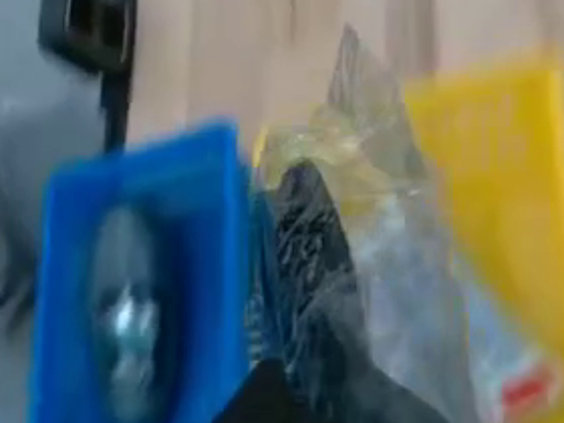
Does the gap between the lens and the surface at x=546, y=212 exceed 10 cm? Write 1 for yes and 0 for no. 1
For this image, determine the depth of the surface at x=144, y=291. Tell me briefly. The surface at x=144, y=291 sits about 29.8 cm away.
Is it more than 5.7 cm from the camera to the surface at x=319, y=413? Write 1 for yes and 0 for no. 1
Does the surface at x=413, y=55 lie beyond 10 cm of the camera? Write 1 for yes and 0 for no. 1
Distance from the surface at x=43, y=242 to the surface at x=516, y=33? Tell me briefly. I'd say 23.2 cm.
Camera-to-surface at x=516, y=33 range? Tell me briefly. Looks like 28.5 cm.
Is the surface at x=133, y=95 further away from the camera than the surface at x=43, y=242? Write 1 for yes and 0 for no. 1
